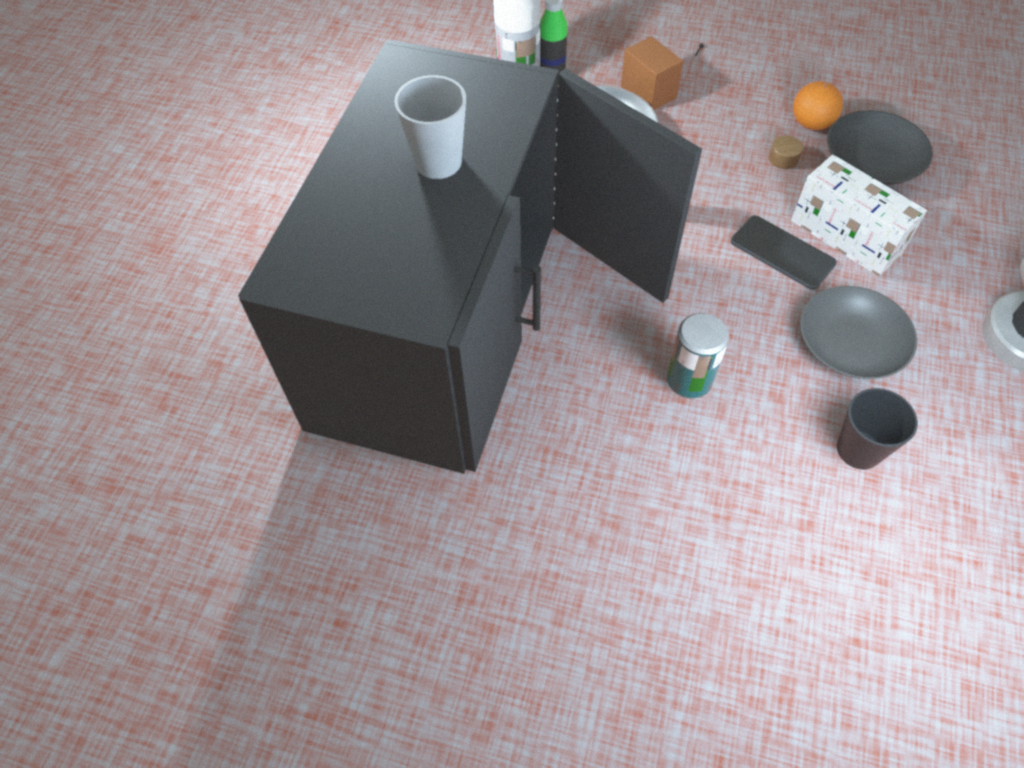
How much farther than the bowl at (858,332) is the bottle at (553,36) from the camera?
Answer: Around 0.21 meters, I think.
What's the camera's distance to the spot at pixel (439,580)?
Answer: I'd say 1.07 meters.
Tell me the distance from the viewpoint to the spot at pixel (874,372).
Answer: Somewhere near 1.21 meters.
Please tell me whether the spot at pixel (918,101) or the spot at pixel (549,200) is farther from the camera.
Answer: The more distant is the spot at pixel (918,101).
